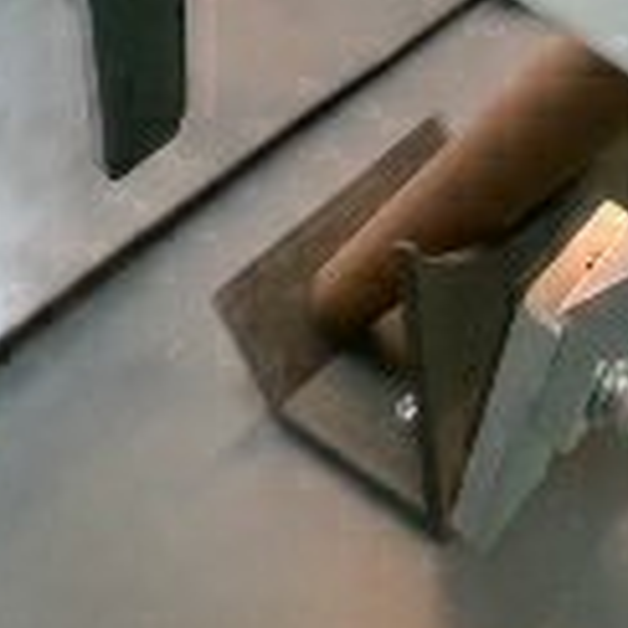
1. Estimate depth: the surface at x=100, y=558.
26.9 centimetres
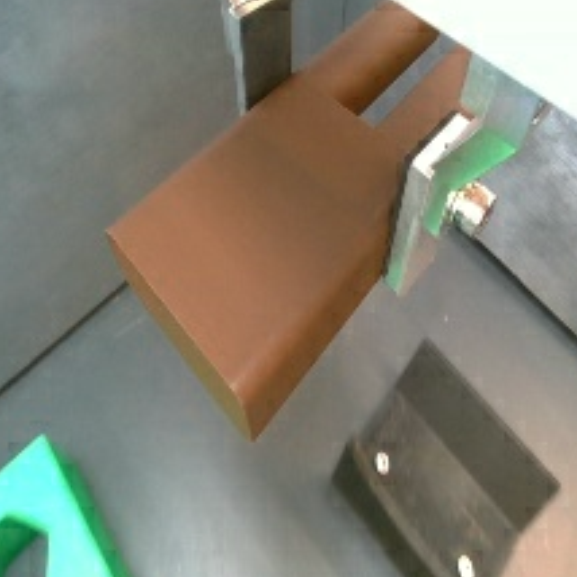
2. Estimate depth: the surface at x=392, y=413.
33.5 centimetres
